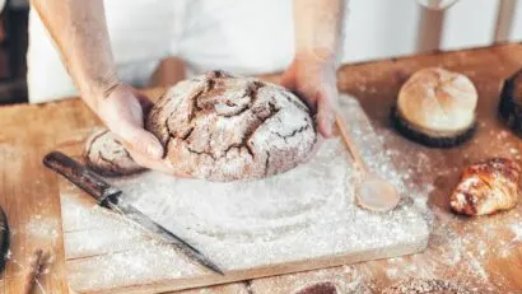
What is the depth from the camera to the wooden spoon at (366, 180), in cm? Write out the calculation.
Edge pixels: (334, 122), (397, 206)
Real span across the view: about 16.8 cm
Span in the image = sqrt((397 - 334)^2 + (206 - 122)^2) = 105 px
Focal length: about 800 px
Depth = focal length * real span / span in the image = 800 * 16.8 / 105 = 128.0 cm
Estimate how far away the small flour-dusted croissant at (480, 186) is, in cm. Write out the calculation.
Edge pixels: (449, 196), (518, 196)
Real span across the view: about 11.1 cm
Span in the image = 518 - 449 = 69 px
Depth = focal length * real span / span in the image = 800 * 11.1 / 69 = 128.7 cm
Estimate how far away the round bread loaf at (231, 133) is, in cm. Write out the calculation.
Edge pixels: (144, 123), (315, 123)
Real span across the view: about 25.8 cm
Span in the image = 315 - 144 = 171 px
Depth = focal length * real span / span in the image = 800 * 25.8 / 171 = 120.7 cm
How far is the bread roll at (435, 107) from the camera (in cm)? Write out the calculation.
Edge pixels: (393, 107), (477, 107)
Real span across the view: about 15.0 cm
Span in the image = 477 - 393 = 84 px
Depth = focal length * real span / span in the image = 800 * 15.0 / 84 = 142.9 cm
